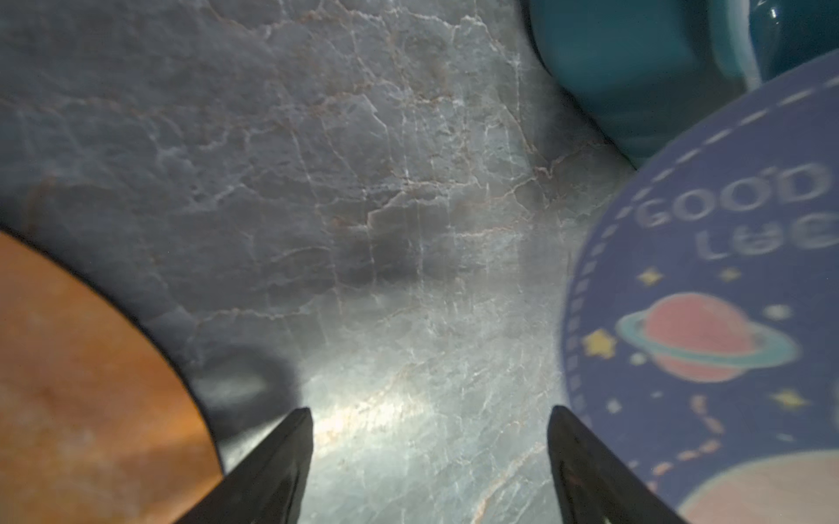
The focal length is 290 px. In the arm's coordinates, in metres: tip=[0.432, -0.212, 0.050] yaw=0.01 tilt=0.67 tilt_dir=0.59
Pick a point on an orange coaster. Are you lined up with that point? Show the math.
Orange coaster: pixel (82, 385)
Going straight down, the gripper lands at: (382, 384)
Error right in the picture ≈ -0.080 m
Error up in the picture ≈ 0.025 m
Picture right, in the arm's axes = (cos(yaw), sin(yaw)) = (cos(0.01), sin(0.01)) = (1.000, 0.010)
Picture up, in the arm's axes = (-sin(yaw), cos(yaw)) = (-0.010, 1.000)
Move = error right × picture right + error up × picture up = -0.080 × (1.000, 0.010) + 0.025 × (-0.010, 1.000) = (-0.080, 0.024) m
Target = tip + move = (0.432, -0.212) + (-0.080, 0.024) = (0.352, -0.188) m
Distance to move = √((-0.080)² + 0.024²) = 0.084 m
Lined up (within 0.02 m)? 0.084 ≥ 0.02, so no
